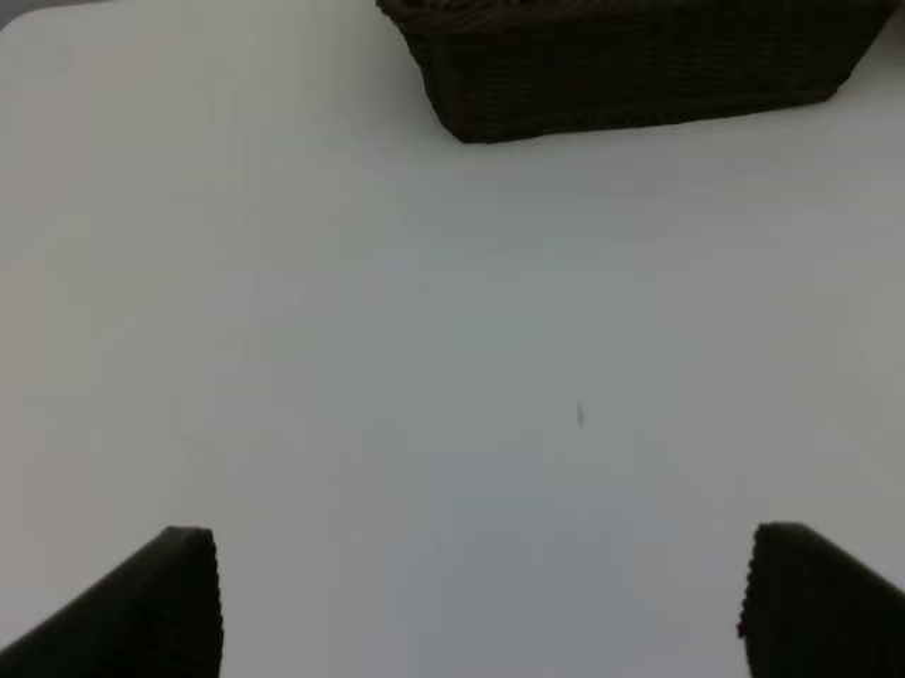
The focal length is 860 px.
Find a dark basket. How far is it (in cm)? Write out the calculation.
Pixel: (637, 72)
Edges: (420, 72), (851, 72)
Size in the image = 851 - 420 = 431 px
Actual size ≈ 24.2 cm
Depth = focal length · actual size / size in the image = 860 · 24.2 / 431 = 48.3 cm
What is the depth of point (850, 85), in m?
0.521
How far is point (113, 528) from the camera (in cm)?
36.7
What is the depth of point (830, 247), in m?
0.451
